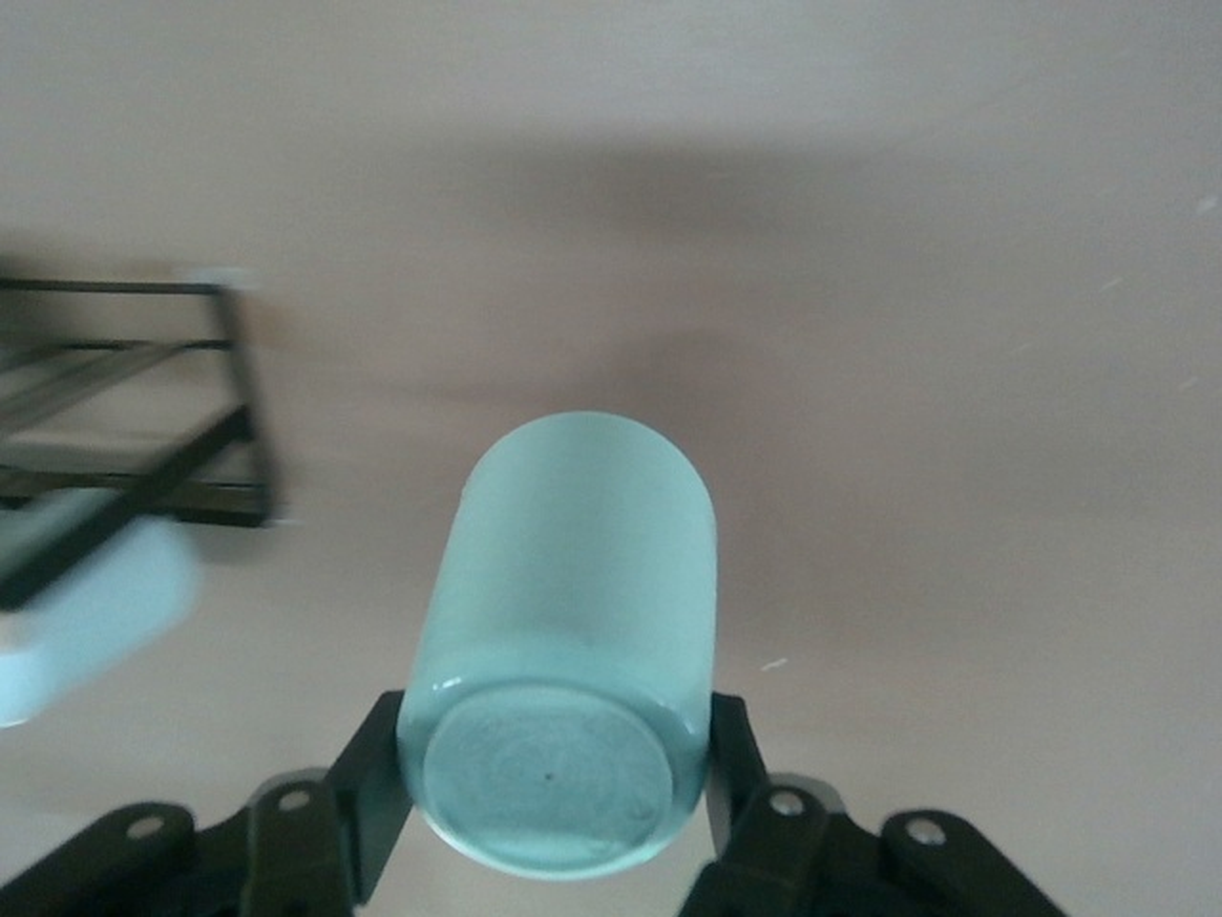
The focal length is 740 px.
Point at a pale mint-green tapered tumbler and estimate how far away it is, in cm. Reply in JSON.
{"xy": [554, 717], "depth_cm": 12.1}
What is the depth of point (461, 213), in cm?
32.6
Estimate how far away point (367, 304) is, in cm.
34.9
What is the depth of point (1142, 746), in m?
0.442
